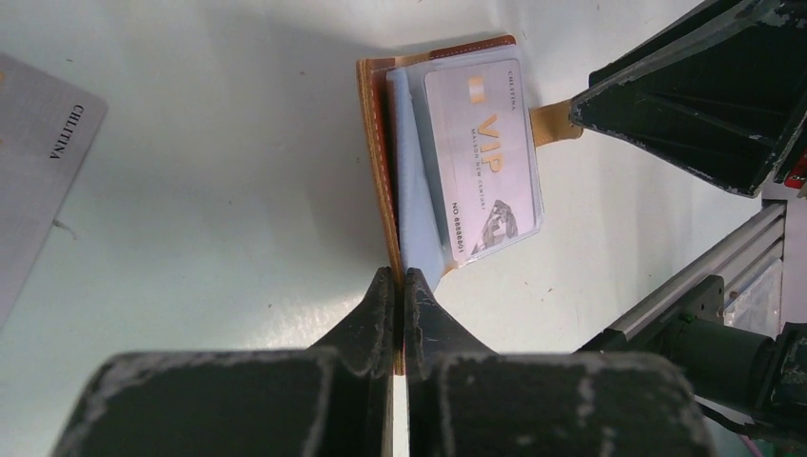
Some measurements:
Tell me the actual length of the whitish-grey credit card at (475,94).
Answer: 3.2 in
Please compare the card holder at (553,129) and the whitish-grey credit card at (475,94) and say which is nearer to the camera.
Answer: the whitish-grey credit card
